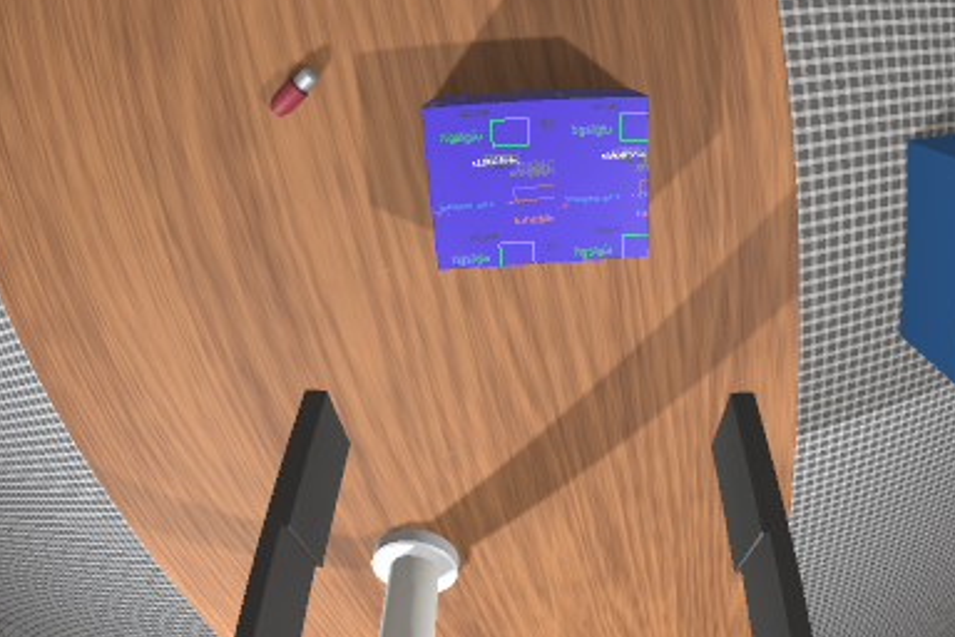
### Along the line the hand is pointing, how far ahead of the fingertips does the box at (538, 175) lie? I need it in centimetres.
23.2 centimeters

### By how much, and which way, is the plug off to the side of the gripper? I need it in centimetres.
17.2 centimeters left

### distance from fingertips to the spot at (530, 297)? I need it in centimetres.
33.0 centimeters

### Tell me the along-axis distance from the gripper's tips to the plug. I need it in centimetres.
28.3 centimeters

